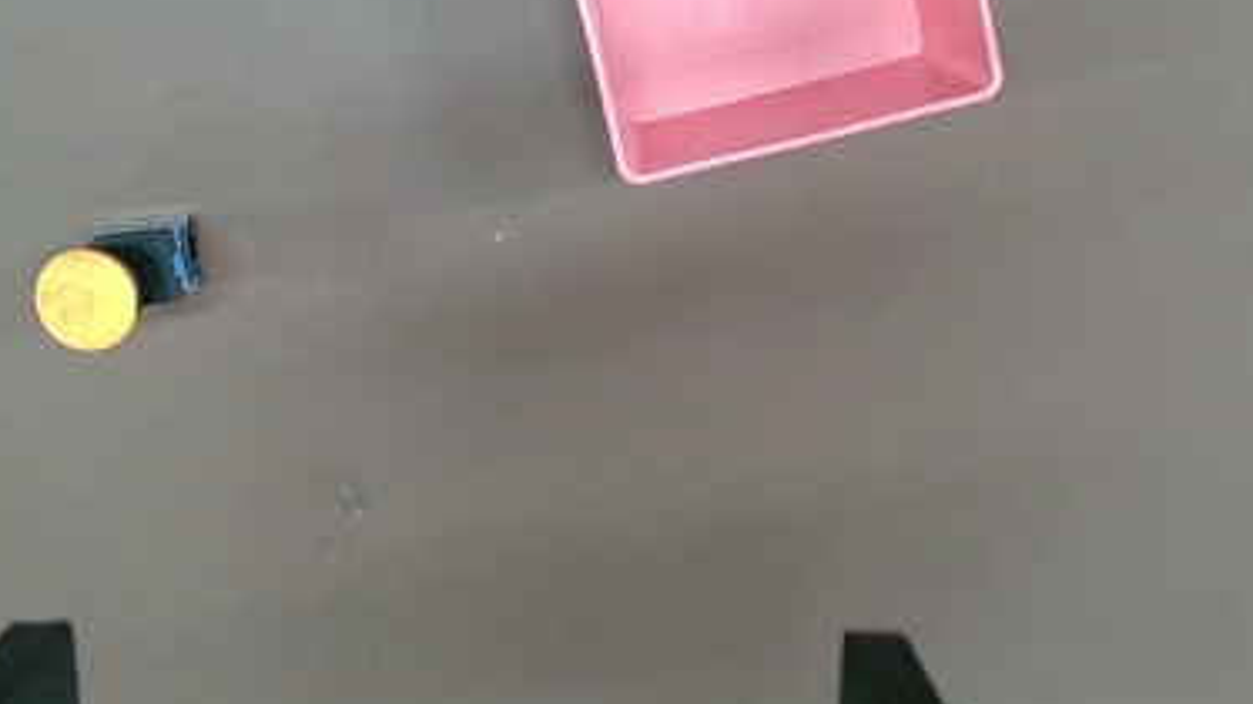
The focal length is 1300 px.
Quick one: depth of the yellow button at pixel (85, 286)? (Unit: centimeters) Leave out the unit.
=> 48.0
What's the yellow button at pixel (85, 286)'s width? (Unit: centimeters) Leave out the unit.
=> 4.0
